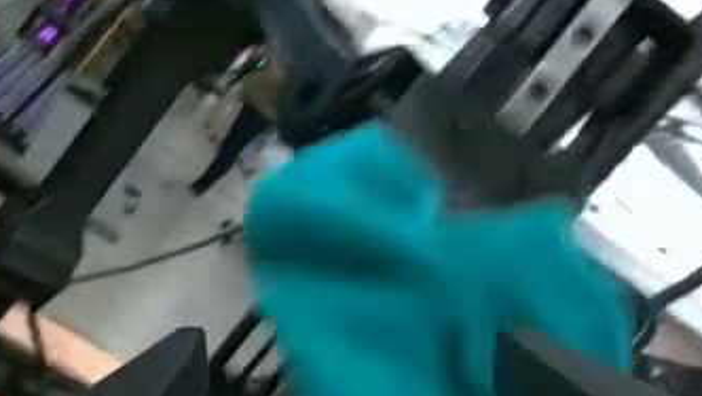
(1) Check whether the spot at pixel [297, 145] lies at a greater depth than the teal cloth at [423, 350]. True or false?
Solution: true
(2) Check whether the spot at pixel [533, 30] lies at a greater depth than the spot at pixel [159, 56]. True or false?
Solution: false
(3) Check whether the spot at pixel [610, 123] lies at a greater depth than the spot at pixel [318, 157]. True or false?
Solution: true
